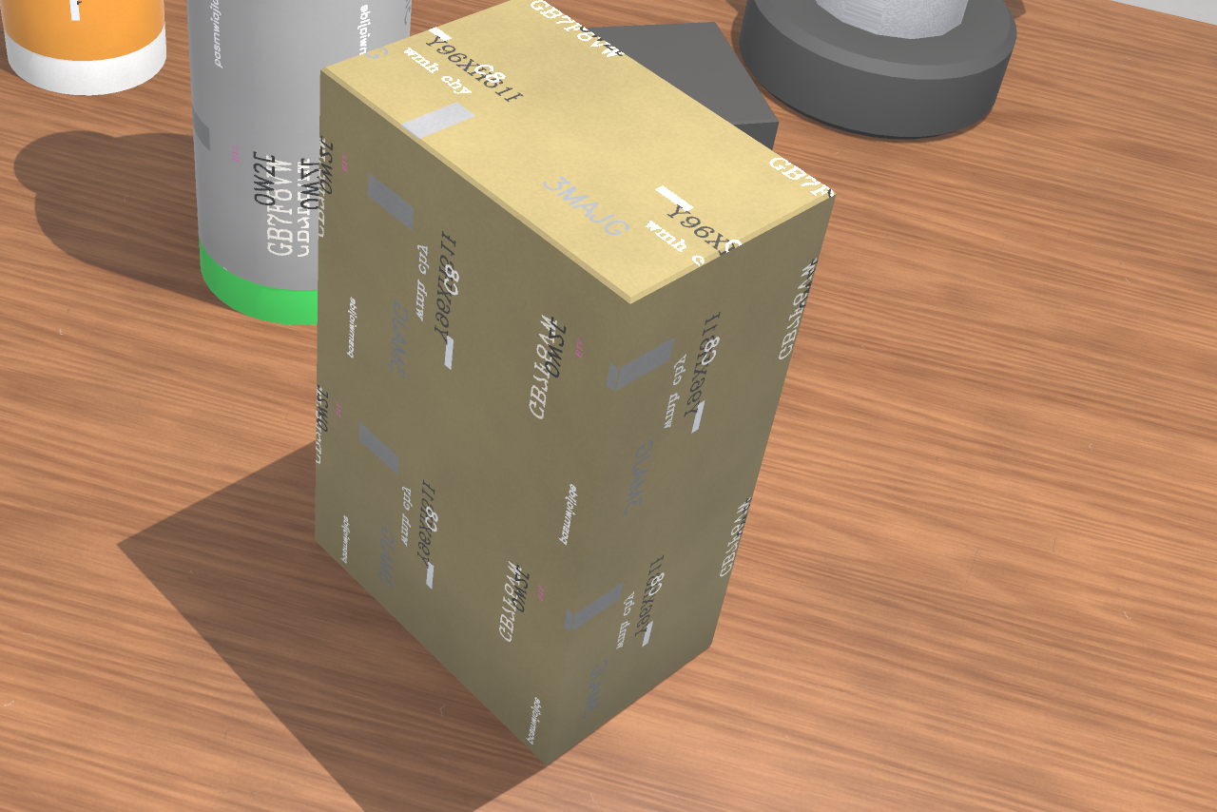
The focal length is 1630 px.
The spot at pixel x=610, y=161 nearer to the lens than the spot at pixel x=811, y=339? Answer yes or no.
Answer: yes
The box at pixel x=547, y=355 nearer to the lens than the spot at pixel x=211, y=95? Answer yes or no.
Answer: yes
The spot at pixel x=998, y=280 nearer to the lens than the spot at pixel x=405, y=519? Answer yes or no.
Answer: no
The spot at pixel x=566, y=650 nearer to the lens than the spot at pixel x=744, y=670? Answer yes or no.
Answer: yes
